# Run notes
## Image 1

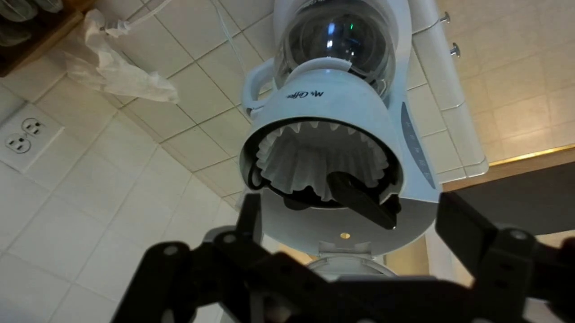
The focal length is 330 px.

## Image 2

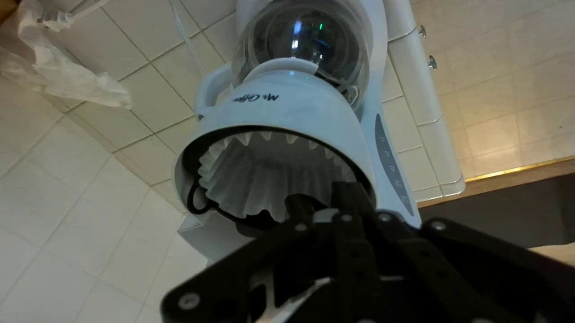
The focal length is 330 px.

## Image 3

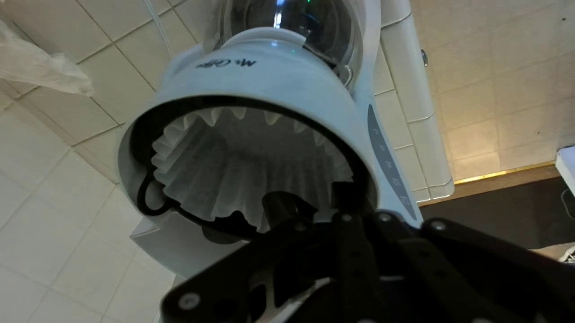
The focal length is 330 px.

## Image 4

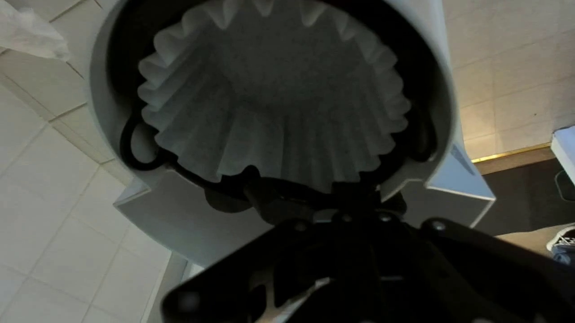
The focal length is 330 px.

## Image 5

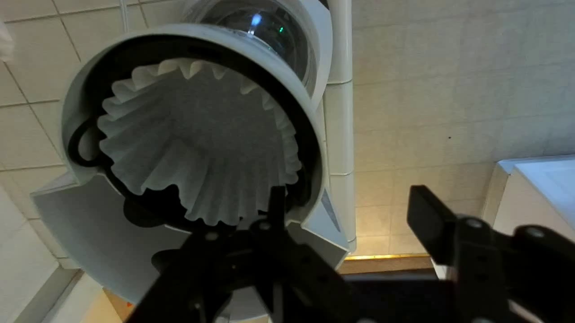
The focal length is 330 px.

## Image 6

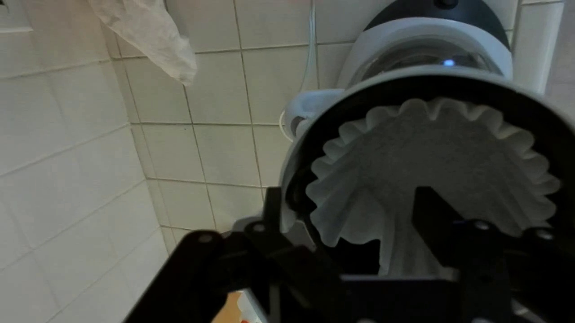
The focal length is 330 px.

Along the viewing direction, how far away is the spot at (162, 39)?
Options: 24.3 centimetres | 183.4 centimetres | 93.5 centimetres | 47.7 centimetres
47.7 centimetres
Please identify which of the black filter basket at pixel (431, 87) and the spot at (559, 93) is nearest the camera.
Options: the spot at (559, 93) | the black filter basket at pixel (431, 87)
the black filter basket at pixel (431, 87)
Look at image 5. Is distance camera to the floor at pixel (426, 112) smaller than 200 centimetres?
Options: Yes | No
Yes
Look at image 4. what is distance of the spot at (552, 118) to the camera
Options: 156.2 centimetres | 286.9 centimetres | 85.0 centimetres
156.2 centimetres
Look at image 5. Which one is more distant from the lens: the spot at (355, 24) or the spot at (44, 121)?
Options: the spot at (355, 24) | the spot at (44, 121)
the spot at (355, 24)
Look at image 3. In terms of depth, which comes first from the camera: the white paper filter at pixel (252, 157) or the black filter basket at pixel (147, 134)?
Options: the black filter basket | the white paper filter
the black filter basket
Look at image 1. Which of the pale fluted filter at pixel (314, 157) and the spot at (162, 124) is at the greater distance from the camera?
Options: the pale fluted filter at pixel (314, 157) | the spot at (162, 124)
the spot at (162, 124)
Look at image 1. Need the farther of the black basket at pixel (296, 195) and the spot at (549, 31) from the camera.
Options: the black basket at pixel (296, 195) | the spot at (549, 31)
the spot at (549, 31)
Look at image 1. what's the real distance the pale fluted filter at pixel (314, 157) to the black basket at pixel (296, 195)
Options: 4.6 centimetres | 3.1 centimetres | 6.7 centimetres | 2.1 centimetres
4.6 centimetres
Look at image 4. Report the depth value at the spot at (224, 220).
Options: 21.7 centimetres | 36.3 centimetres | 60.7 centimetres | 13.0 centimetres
21.7 centimetres
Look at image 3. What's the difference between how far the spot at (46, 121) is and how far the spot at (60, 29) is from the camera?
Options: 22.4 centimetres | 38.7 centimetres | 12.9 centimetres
12.9 centimetres
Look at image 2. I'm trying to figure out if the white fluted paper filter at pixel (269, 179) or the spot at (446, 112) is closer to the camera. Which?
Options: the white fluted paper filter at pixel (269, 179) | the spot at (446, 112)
the white fluted paper filter at pixel (269, 179)
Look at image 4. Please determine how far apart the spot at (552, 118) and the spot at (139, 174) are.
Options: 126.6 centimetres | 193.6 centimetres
193.6 centimetres
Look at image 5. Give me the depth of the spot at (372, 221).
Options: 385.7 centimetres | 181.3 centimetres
181.3 centimetres
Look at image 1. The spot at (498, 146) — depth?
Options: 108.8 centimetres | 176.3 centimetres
176.3 centimetres
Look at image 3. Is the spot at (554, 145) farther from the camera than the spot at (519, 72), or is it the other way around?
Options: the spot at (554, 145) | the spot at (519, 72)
the spot at (554, 145)
